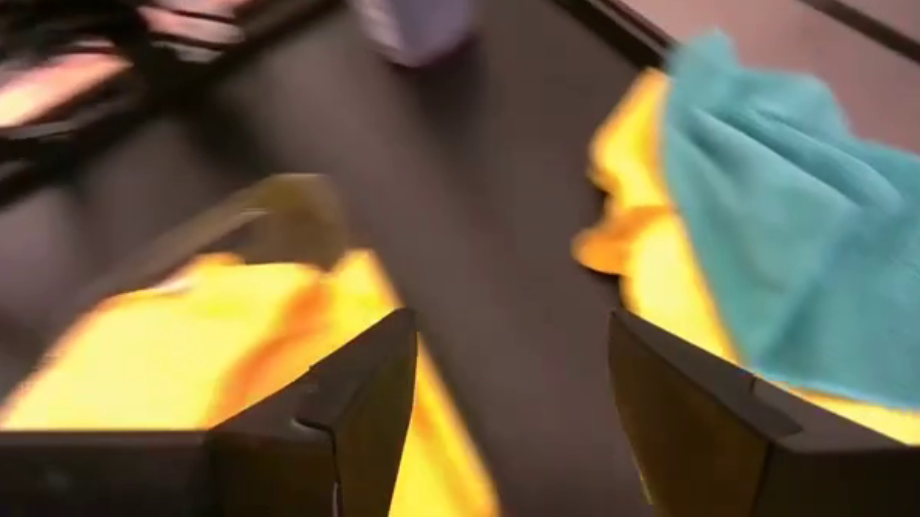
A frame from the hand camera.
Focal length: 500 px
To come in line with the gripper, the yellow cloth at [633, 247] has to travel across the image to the left.
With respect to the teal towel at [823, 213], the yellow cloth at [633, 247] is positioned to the left in the frame.
